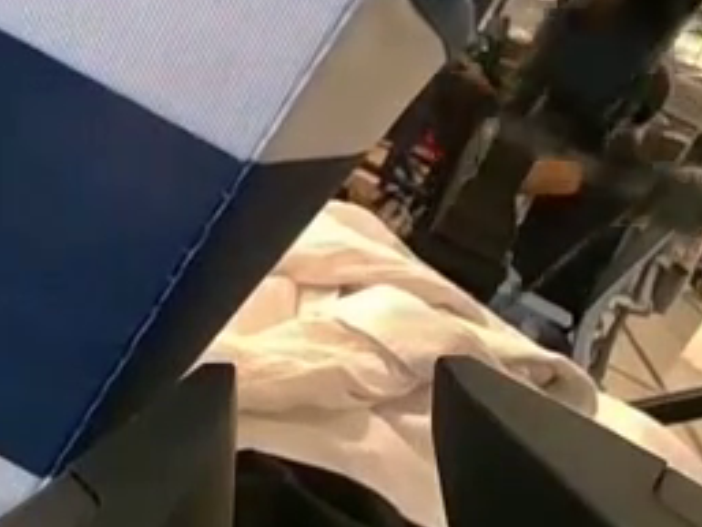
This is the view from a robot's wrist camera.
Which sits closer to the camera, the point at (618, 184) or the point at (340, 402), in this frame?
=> The point at (618, 184) sits closer.
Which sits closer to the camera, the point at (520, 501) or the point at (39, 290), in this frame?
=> The point at (520, 501) sits closer.
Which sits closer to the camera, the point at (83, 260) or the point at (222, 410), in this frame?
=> The point at (222, 410) sits closer.
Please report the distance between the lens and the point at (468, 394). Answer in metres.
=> Roughly 0.094 meters from the viewpoint.
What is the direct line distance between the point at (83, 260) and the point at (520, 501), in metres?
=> I get 0.061 meters.
